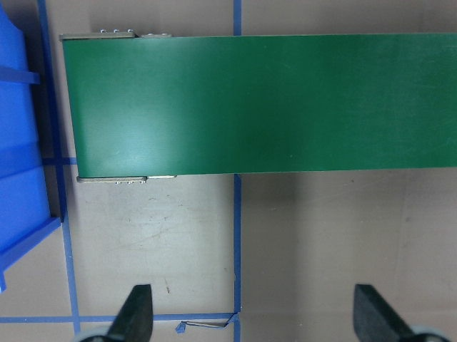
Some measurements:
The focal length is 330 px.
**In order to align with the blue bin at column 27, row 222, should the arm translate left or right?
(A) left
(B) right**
(A) left

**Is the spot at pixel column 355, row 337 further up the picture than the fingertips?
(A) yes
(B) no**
(B) no

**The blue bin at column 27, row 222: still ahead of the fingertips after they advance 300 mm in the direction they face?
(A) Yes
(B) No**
(B) No

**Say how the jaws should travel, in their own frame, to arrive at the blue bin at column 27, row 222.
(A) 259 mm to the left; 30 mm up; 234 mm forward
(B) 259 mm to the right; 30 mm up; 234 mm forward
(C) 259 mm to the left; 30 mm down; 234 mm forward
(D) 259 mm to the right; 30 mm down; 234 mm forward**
(C) 259 mm to the left; 30 mm down; 234 mm forward

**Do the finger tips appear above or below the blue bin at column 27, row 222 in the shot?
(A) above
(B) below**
(B) below

